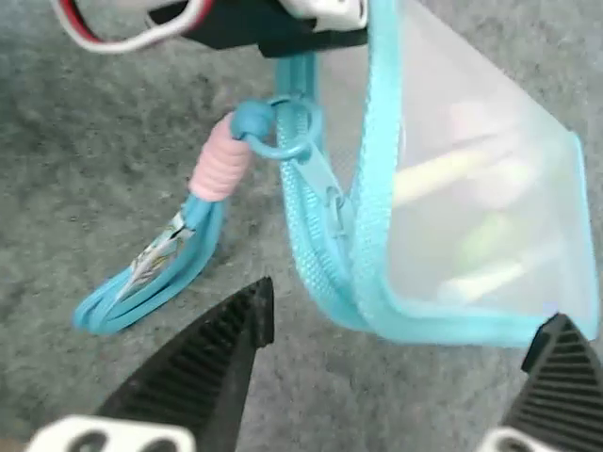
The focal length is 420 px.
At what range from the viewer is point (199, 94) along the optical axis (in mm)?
205

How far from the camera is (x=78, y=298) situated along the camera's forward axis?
190 mm

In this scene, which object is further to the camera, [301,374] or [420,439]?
[420,439]

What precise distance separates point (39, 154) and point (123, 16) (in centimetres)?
7.3

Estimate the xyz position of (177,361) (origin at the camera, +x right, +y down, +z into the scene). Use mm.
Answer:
(-29, 30, 94)

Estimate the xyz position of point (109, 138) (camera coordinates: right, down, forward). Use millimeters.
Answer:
(-91, -40, 193)

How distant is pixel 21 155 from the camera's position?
0.596 ft

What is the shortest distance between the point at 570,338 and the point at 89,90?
0.20 m

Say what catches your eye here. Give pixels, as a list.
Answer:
- looped teal strap (151,274)
- pink bead (220,169)

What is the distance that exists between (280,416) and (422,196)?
138mm

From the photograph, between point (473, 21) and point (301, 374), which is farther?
point (473, 21)

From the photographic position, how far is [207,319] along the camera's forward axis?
108 millimetres

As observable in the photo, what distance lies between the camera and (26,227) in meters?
0.18

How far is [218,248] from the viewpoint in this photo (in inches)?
8.22

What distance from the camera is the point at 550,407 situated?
0.272ft

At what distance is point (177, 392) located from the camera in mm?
86

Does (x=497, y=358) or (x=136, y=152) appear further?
(x=497, y=358)

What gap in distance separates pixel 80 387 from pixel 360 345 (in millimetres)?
138
